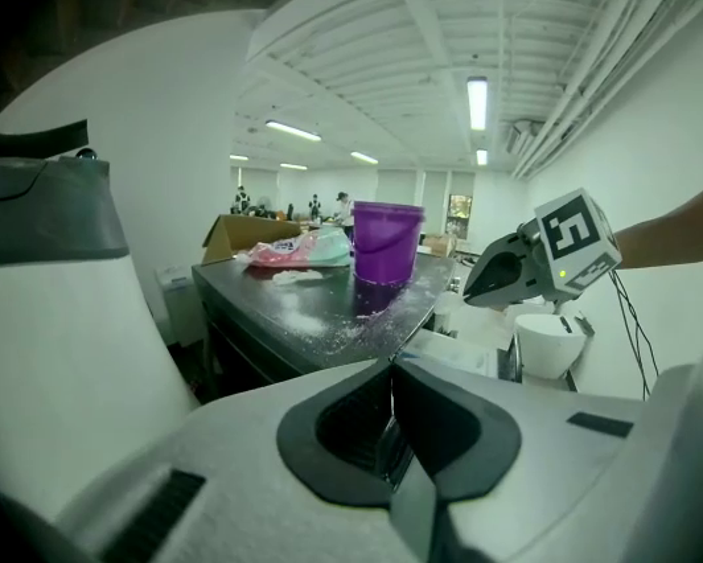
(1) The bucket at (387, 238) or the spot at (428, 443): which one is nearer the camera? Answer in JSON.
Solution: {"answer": "spot at (428, 443)"}
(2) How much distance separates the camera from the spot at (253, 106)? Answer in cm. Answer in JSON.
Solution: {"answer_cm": 250.2}
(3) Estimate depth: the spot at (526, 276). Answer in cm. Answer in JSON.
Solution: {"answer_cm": 17.9}
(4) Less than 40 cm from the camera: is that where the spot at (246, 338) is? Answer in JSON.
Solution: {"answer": true}
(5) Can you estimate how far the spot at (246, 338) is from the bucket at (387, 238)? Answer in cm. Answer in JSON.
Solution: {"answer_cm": 30.3}
